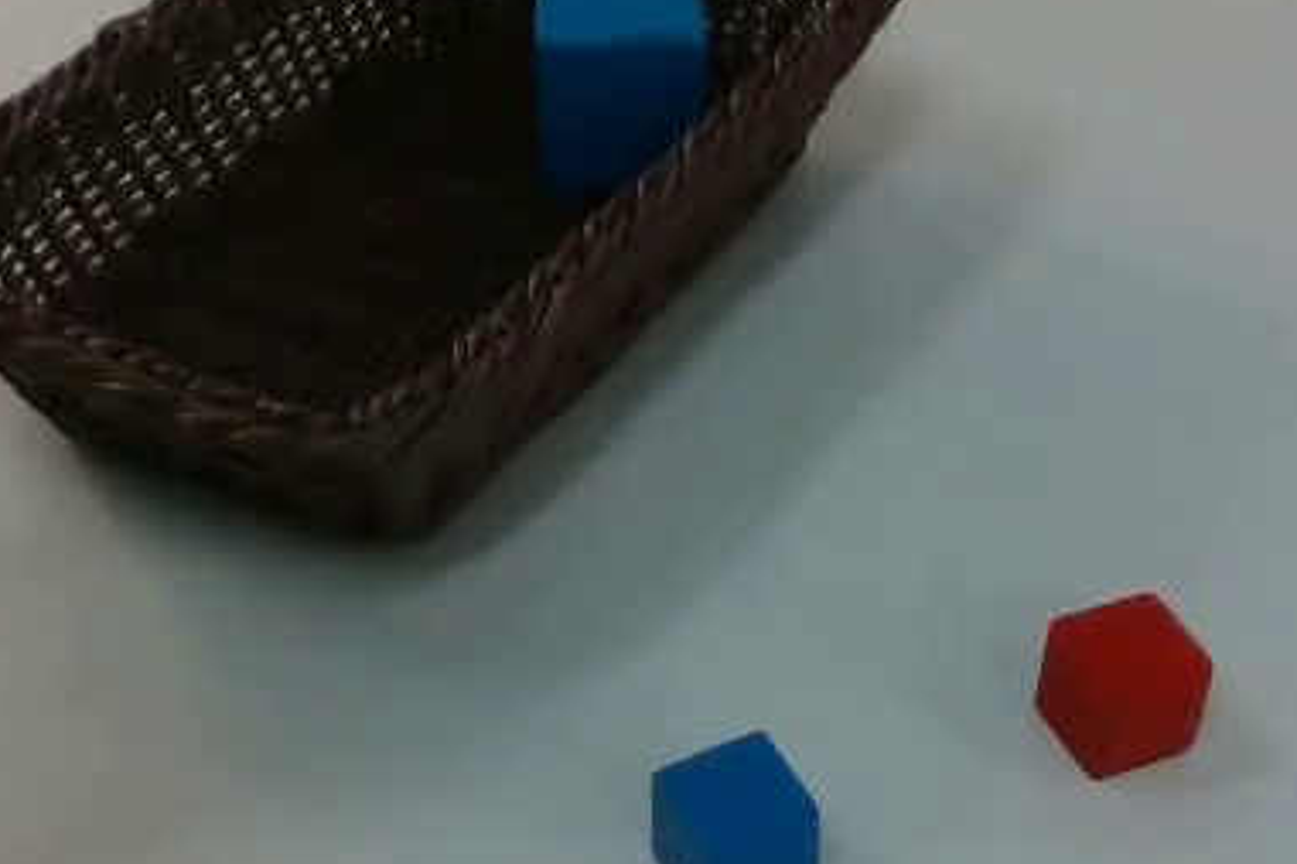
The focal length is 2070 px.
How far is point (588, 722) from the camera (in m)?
0.518
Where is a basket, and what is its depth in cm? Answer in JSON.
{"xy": [264, 244], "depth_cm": 64.5}
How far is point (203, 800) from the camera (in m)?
0.505
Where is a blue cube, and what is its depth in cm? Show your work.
Position in the image: (735, 831)
Endpoints: (660, 860), (811, 796)
Size in pixels = √((811 - 660)² + (860 - 796)²) = 164 px
Real size ≈ 3.8 cm
Distance from the camera = focal length × real size / size in pixels = 2070 × 3.8 / 164 = 48.0 cm
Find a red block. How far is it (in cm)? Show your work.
Position in the image: (1121, 694)
Endpoints: (1038, 712), (1206, 656)
Size in pixels = √((1206 - 1038)² + (712 - 656)²) = 177 px
Real size ≈ 4.2 cm
Distance from the camera = focal length × real size / size in pixels = 2070 × 4.2 / 177 = 49.1 cm
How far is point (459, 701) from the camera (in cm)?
52.4
